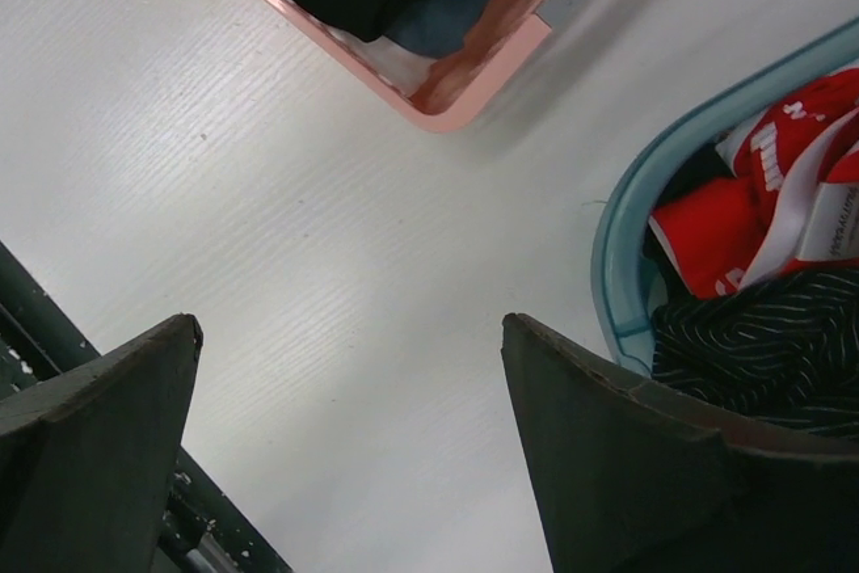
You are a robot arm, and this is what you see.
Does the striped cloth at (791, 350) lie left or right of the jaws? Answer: right
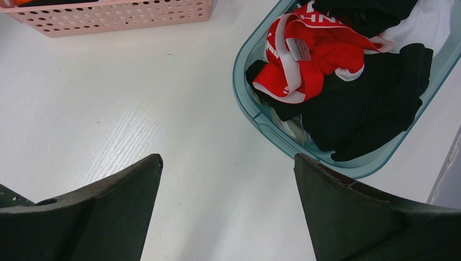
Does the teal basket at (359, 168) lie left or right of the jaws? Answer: right
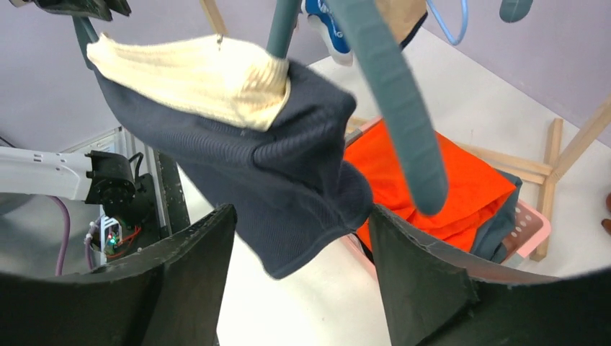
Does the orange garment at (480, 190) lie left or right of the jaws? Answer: right
